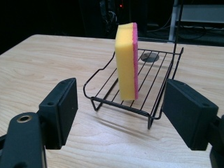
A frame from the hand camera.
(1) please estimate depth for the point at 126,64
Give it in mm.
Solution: 215 mm
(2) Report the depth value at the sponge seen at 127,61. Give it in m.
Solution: 0.211 m
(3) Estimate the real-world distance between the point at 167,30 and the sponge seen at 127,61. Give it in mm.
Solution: 1803 mm
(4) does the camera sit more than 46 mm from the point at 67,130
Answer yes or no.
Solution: yes
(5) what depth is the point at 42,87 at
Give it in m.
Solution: 0.388 m
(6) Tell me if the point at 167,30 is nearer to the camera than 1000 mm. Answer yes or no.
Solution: no
